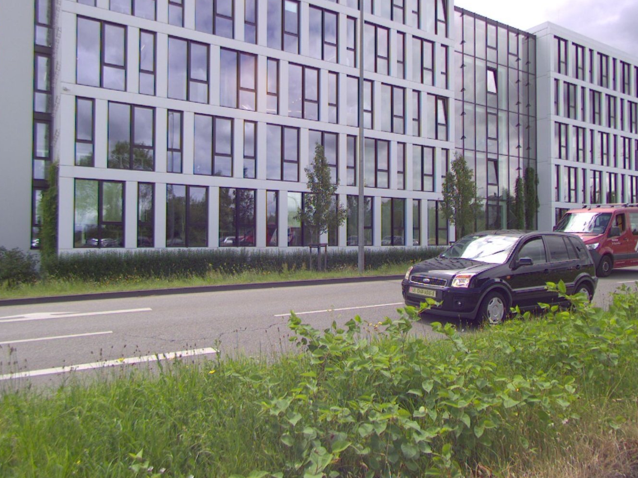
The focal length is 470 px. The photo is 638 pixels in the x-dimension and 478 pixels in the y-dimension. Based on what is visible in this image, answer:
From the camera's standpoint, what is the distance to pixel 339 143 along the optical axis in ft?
92.3

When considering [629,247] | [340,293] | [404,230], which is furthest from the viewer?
[404,230]

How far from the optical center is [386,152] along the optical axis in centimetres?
3029

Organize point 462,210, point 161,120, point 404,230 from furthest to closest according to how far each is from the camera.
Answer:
point 404,230 > point 462,210 > point 161,120

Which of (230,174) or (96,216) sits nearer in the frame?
(96,216)

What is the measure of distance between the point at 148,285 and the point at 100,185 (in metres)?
12.6

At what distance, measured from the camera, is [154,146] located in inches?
871

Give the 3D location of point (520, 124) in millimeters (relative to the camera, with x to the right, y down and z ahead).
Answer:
(17697, -9694, 42085)

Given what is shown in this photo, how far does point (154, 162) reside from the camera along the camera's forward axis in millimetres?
22106

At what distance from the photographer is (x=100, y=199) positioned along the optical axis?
2106cm

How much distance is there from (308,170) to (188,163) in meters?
6.05

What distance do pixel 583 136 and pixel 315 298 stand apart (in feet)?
138

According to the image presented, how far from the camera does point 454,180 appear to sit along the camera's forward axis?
87.1 ft

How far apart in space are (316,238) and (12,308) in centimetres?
1521

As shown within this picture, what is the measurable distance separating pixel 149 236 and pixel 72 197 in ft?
12.3

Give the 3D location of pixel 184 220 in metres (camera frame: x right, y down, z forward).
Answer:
(-6.68, -0.89, 23.10)

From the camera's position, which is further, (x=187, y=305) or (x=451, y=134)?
(x=451, y=134)

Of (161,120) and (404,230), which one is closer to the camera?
(161,120)

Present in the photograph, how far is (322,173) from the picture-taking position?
71.1 ft

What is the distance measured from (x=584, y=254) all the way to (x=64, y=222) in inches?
765

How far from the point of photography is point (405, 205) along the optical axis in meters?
31.1

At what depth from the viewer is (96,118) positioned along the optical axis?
67.8 ft

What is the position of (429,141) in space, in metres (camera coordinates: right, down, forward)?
(7.47, -6.35, 32.26)
